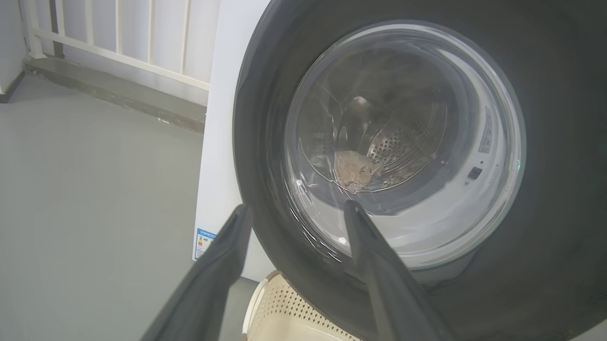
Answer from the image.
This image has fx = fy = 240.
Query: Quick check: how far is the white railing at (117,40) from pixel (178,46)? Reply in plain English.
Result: It comes to 31 centimeters.
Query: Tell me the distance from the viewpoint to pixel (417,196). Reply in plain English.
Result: 44 centimeters, roughly.
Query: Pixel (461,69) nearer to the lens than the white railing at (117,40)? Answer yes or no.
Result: yes
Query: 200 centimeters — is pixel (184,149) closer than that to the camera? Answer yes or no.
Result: yes
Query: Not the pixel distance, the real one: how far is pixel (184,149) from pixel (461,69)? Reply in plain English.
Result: 100 centimeters or so.
